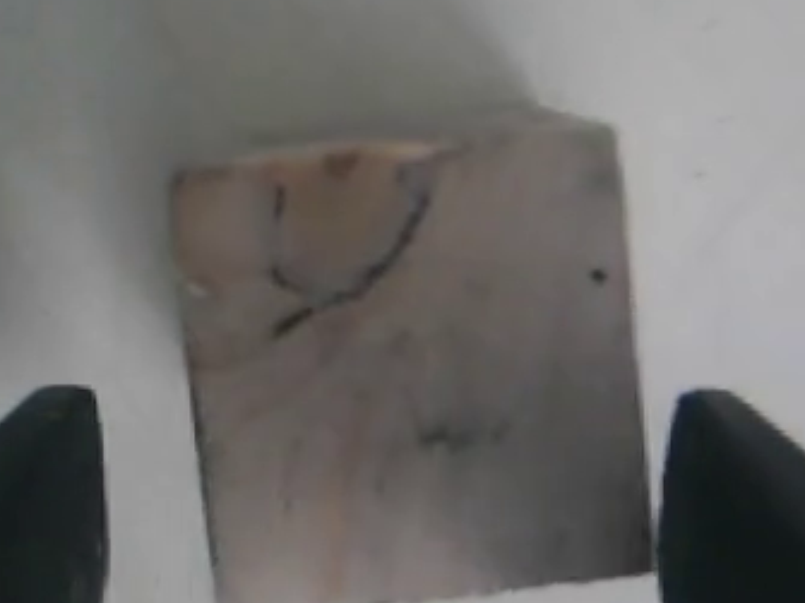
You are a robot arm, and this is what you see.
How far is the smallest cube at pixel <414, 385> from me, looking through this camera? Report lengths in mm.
102 millimetres

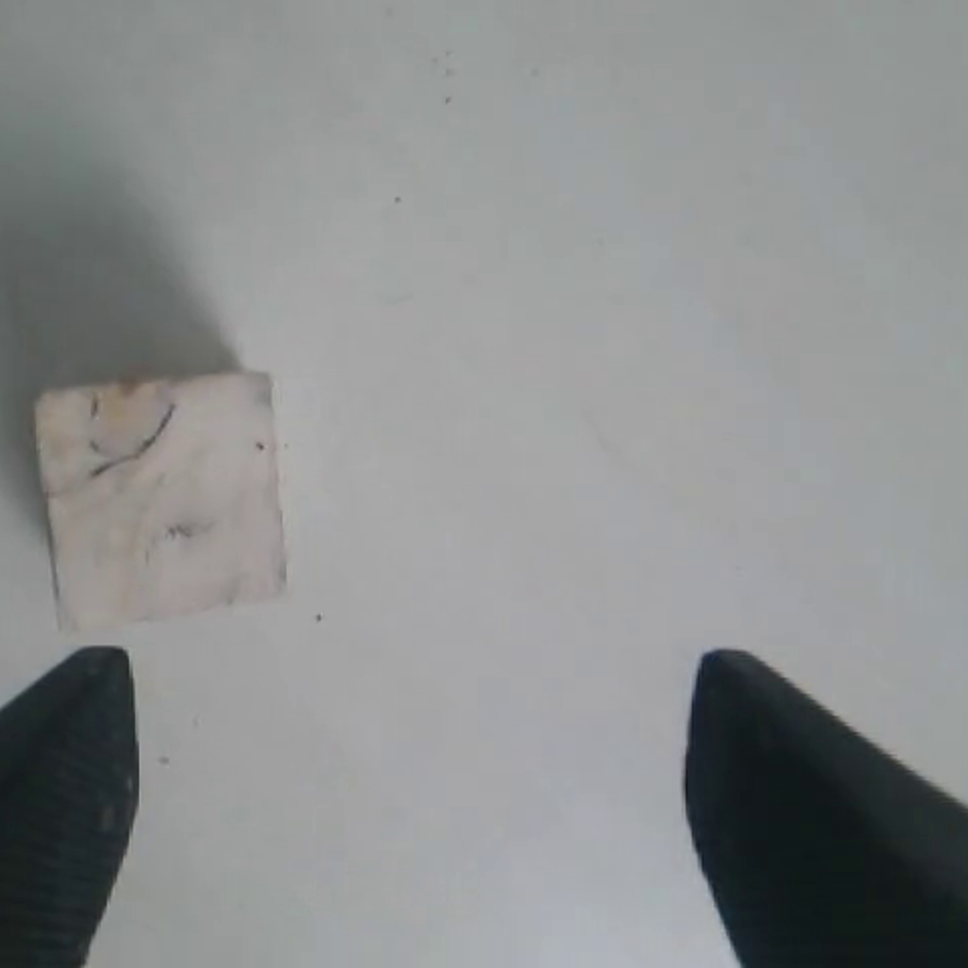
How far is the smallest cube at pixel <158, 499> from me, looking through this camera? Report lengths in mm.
169 millimetres

